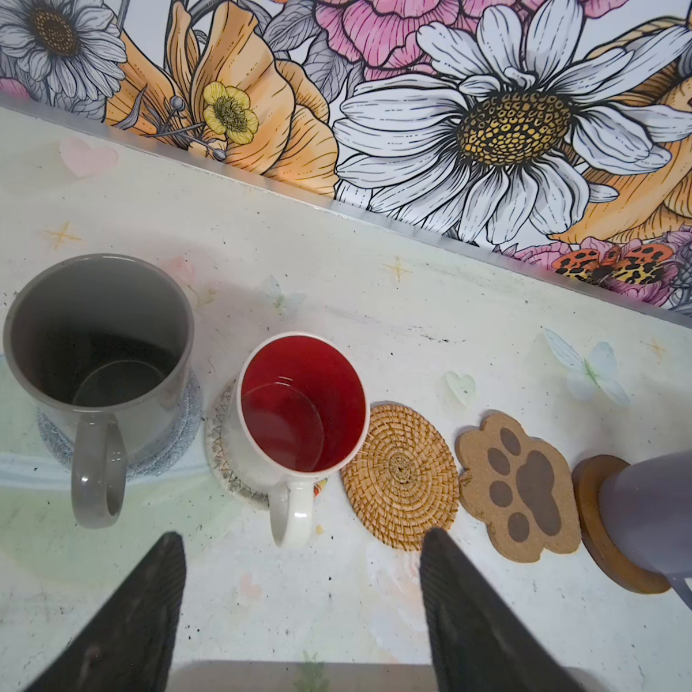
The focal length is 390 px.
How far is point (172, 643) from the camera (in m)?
0.087
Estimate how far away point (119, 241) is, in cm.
34.9
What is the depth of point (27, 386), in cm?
16.3
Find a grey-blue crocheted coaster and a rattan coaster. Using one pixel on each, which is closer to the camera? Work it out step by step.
Grey-blue crocheted coaster: pixel (167, 455), depth ~ 27.4 cm
Rattan coaster: pixel (402, 474), depth ~ 32.1 cm
Comparison: 27.4 < 32.1
Closer: grey-blue crocheted coaster
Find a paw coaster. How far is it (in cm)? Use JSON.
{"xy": [513, 481], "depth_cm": 34.7}
